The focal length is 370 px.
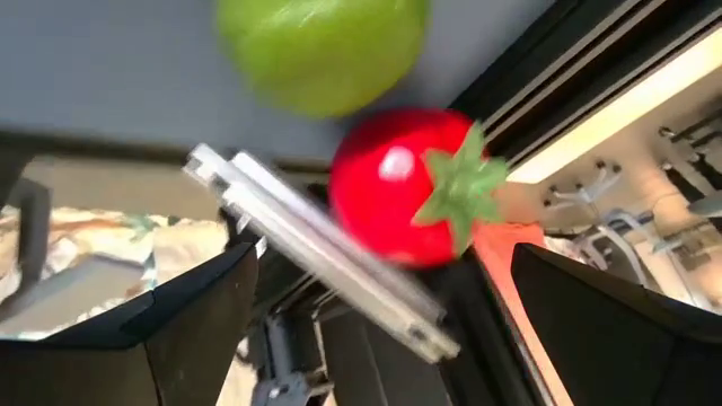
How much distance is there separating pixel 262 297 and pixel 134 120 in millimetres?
247

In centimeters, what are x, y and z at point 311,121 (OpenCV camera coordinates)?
(-2.4, -4.0, 18.0)

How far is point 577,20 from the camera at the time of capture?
155 mm

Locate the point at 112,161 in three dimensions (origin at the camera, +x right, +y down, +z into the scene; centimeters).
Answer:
(-10.6, -1.8, 15.6)

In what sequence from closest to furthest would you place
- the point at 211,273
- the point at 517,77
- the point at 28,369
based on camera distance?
1. the point at 28,369
2. the point at 211,273
3. the point at 517,77

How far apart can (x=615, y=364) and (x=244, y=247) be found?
88 millimetres

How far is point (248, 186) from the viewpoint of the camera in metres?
0.174

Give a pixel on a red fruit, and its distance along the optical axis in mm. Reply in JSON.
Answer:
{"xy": [406, 186], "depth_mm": 150}

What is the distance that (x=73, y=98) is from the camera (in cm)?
12.9

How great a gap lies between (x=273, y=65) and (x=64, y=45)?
0.231ft

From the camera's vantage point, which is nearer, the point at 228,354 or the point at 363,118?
the point at 228,354

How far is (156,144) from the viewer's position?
0.162 m

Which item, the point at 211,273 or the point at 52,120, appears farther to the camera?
the point at 52,120

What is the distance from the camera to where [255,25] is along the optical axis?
0.296ft

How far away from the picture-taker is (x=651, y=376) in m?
0.063

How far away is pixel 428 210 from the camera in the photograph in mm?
150

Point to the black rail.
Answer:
(587,68)

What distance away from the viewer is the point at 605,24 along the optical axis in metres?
0.152

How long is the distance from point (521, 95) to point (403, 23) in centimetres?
10.7
